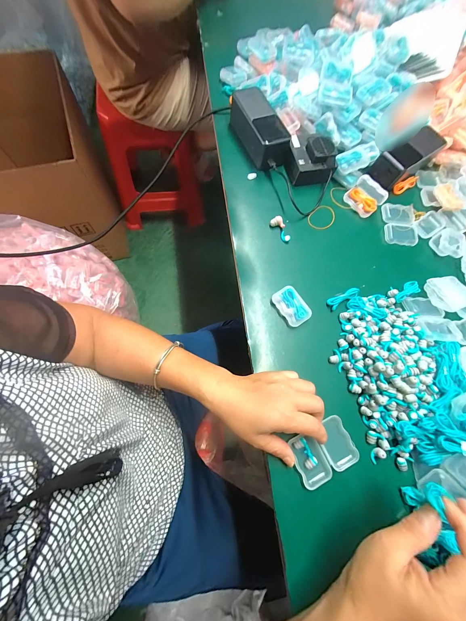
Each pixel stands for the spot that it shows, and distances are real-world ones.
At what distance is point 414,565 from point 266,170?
1.656 ft

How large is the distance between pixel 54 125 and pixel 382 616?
1549mm

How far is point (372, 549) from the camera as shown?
20.0 centimetres

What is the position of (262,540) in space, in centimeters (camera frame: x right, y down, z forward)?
(5.4, 41.9, 42.8)

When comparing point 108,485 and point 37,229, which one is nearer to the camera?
point 108,485

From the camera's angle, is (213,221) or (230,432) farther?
(213,221)

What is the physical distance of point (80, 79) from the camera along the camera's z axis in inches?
50.71

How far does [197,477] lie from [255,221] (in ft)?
1.48

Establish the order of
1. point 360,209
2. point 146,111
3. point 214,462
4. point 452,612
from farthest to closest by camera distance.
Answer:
point 146,111 > point 214,462 > point 360,209 > point 452,612

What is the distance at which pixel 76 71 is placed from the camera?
4.216ft

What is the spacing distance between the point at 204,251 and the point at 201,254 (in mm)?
22

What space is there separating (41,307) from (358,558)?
373 mm

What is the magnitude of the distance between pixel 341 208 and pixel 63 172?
0.77 metres

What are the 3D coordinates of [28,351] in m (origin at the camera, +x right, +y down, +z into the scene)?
(-0.180, 0.036, 0.207)

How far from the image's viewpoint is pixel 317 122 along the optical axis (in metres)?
0.41

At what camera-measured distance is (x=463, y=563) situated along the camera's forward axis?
0.560 feet

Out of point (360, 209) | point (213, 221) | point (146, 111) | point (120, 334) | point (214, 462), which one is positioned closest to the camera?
point (120, 334)

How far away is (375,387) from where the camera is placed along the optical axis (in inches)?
11.42

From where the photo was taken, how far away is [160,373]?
10.77 inches

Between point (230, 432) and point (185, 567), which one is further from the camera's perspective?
point (230, 432)

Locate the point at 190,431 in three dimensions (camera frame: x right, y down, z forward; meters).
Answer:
(-0.080, 0.227, 0.444)

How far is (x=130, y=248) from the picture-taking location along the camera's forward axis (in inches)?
45.29

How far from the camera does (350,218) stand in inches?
15.90
